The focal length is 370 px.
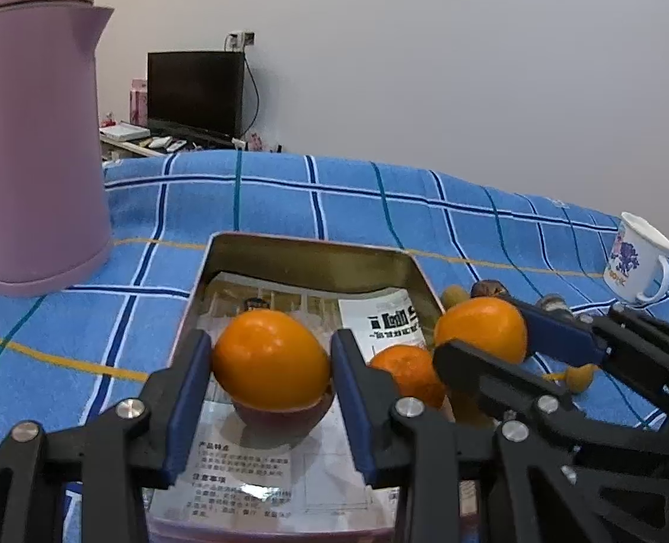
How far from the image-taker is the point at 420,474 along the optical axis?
6.2cm

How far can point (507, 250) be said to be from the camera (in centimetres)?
40.9

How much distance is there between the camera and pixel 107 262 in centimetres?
26.6

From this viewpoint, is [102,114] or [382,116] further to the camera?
[102,114]

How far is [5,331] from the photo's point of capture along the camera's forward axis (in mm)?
165

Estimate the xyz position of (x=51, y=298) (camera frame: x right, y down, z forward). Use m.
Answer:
(-0.210, 0.024, 0.211)

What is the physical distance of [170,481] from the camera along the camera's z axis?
63 millimetres

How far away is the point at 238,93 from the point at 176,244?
1498 millimetres

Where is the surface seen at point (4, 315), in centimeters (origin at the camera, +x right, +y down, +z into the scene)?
(-23.1, 3.7, 17.7)

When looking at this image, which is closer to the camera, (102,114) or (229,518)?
(229,518)

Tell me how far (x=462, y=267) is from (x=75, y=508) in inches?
14.38

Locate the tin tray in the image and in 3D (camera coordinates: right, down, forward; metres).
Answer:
(311, 257), at (-0.017, -0.010, 0.269)

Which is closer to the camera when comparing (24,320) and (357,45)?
(24,320)

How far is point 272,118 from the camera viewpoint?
163.7 cm

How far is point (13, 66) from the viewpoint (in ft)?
0.427

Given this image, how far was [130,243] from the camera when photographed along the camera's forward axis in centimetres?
29.2

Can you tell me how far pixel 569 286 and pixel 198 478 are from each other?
429 mm

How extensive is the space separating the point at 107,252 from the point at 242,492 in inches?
9.15
